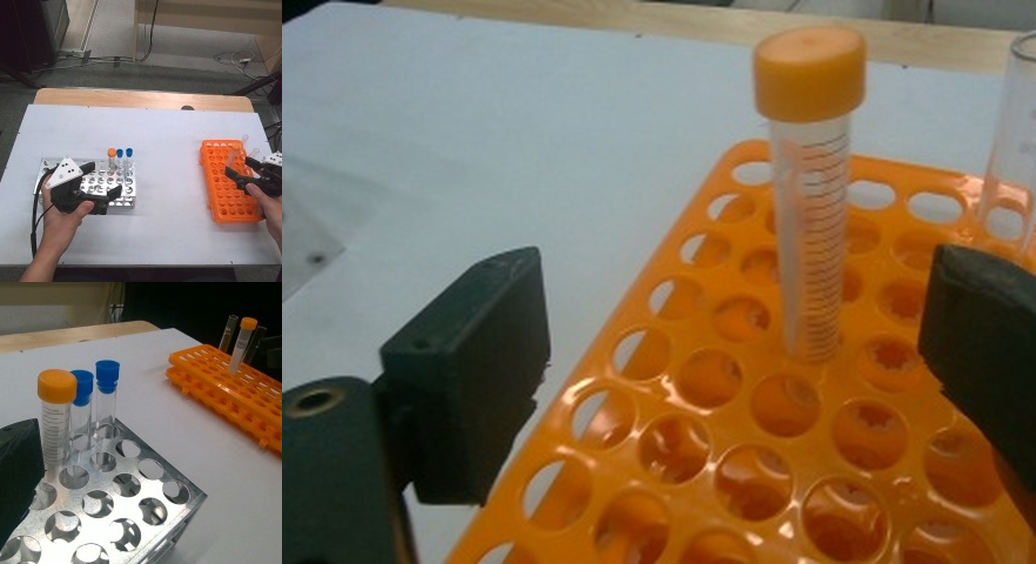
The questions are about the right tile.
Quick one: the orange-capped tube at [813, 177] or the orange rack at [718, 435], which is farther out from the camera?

The orange rack.

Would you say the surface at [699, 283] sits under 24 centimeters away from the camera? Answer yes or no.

Yes.

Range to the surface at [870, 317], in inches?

5.8 inches.

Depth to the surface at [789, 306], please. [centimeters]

13.3 centimeters.

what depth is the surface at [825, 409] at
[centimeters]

13.1 centimeters.

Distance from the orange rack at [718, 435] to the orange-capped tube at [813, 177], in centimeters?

7.0 centimeters.

